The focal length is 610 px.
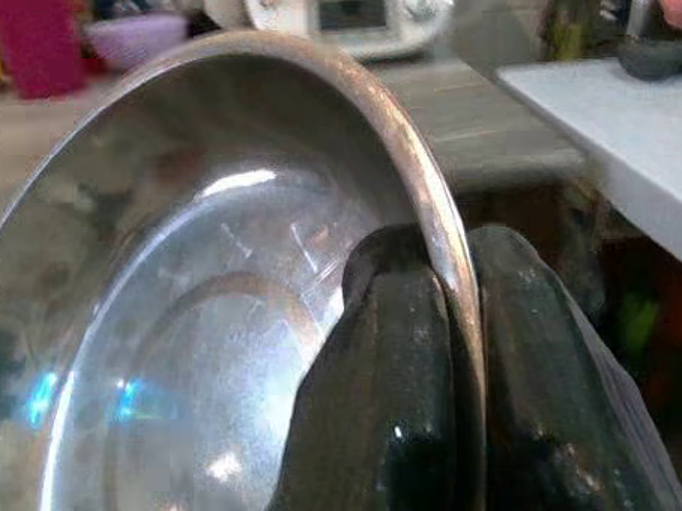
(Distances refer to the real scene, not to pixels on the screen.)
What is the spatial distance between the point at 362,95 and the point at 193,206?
0.089 meters

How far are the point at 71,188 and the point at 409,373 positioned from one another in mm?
140

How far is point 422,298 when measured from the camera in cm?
7.3

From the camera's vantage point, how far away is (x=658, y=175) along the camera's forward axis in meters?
0.397

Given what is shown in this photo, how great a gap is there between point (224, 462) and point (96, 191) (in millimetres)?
82

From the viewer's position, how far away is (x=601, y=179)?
46.8 cm

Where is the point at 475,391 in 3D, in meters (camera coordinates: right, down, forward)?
(0.016, 0.016, 0.070)

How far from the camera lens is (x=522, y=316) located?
0.070 meters

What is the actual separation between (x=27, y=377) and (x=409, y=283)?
15.0cm

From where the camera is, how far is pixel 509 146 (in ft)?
1.543

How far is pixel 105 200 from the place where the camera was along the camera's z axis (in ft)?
0.579

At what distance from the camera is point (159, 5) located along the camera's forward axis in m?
0.973

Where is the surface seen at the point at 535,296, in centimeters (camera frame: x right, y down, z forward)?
(2.3, 0.5, 7.2)

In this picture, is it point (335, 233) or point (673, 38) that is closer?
point (335, 233)

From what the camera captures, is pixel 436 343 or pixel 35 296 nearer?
pixel 436 343

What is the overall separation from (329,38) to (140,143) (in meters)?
0.651

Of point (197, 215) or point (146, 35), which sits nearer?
point (197, 215)

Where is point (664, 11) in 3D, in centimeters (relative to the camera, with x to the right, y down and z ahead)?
(37.5, -28.3, 66.4)

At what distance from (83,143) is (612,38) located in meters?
0.784

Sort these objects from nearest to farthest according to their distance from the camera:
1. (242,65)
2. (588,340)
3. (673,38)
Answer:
(588,340)
(242,65)
(673,38)

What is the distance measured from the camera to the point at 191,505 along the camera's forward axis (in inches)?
6.08

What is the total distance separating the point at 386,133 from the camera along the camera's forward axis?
0.094 meters

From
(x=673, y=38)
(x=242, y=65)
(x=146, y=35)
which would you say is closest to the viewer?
(x=242, y=65)
